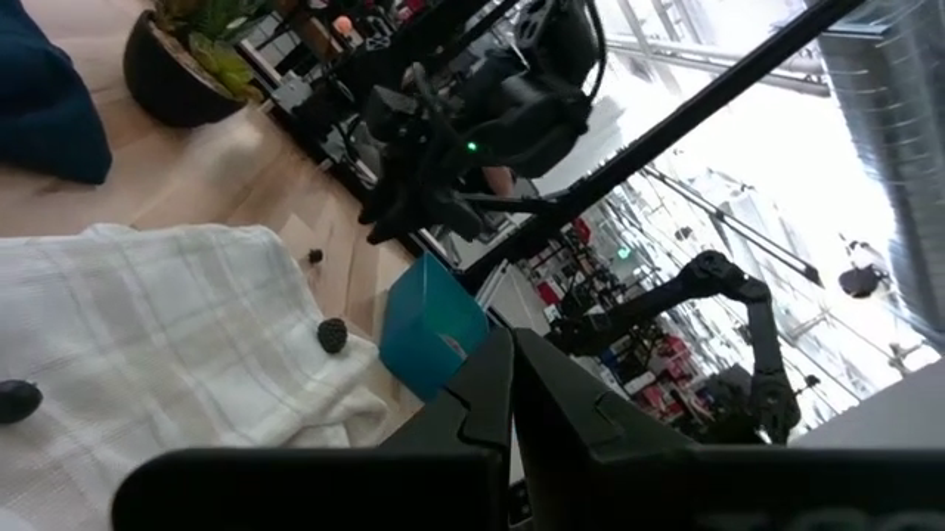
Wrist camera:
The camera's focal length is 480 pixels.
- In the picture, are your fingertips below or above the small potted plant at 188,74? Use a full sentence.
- The fingertips appear below the small potted plant at 188,74 in the picture.
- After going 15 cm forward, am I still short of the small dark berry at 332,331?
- Yes.
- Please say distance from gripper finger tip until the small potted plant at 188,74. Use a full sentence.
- Right now, the small potted plant at 188,74 is 43 cm from the gripper tips.
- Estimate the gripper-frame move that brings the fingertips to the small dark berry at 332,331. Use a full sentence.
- The TCP reaches the small dark berry at 332,331 after a tool-frame translation of 12 cm left, 11 cm down and 23 cm forward.
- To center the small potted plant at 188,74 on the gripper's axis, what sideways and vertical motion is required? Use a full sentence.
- Aligning the claw with the small potted plant at 188,74 in gripper coordinates takes 26 cm left and 7 cm up.
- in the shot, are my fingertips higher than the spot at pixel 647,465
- Yes.
